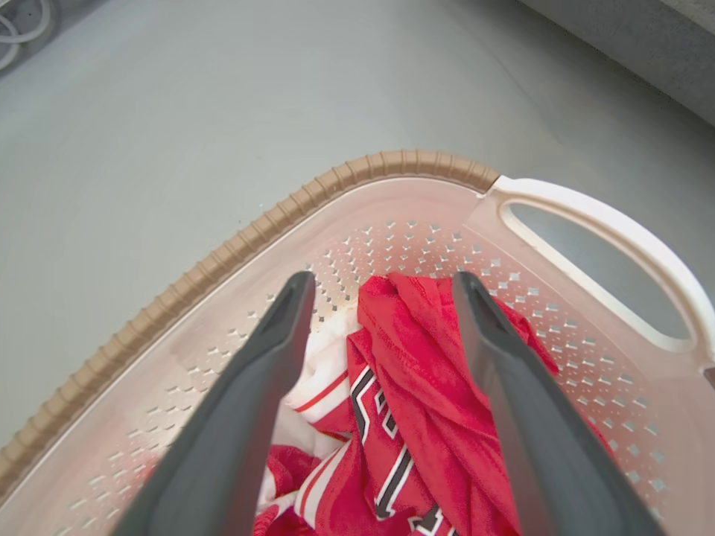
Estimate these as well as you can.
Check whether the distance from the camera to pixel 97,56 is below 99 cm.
yes
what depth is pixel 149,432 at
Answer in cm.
around 20.1 cm
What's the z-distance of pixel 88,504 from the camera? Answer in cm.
around 18.4 cm
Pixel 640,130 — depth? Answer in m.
around 0.339 m
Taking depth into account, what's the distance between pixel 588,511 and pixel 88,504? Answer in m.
around 0.226 m
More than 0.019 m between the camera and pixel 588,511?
yes
